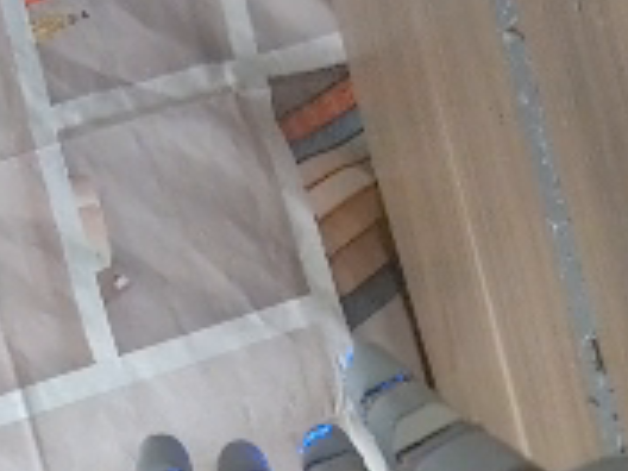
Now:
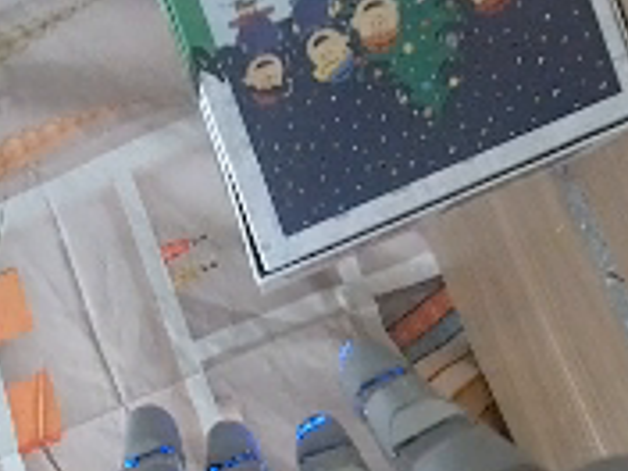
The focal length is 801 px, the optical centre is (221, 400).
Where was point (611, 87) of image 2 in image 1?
out of view
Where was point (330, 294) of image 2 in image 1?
[217, 69]
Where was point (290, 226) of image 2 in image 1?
out of view
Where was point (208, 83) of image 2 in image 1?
out of view
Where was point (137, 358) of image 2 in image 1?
out of view
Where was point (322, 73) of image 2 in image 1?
out of view
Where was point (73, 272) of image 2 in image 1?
out of view
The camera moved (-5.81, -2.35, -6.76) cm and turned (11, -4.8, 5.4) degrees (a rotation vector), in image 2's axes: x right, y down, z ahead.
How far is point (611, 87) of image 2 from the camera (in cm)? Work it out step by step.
Match in image 1: out of view, so can't triangulate
Depth by eye ~ 28.6 cm
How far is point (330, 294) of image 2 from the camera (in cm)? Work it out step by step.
Match in image 1: (217, 69)
Lens distortion: small, but non-square pixels can throw off triangulation
Depth by eye ~ 64.5 cm
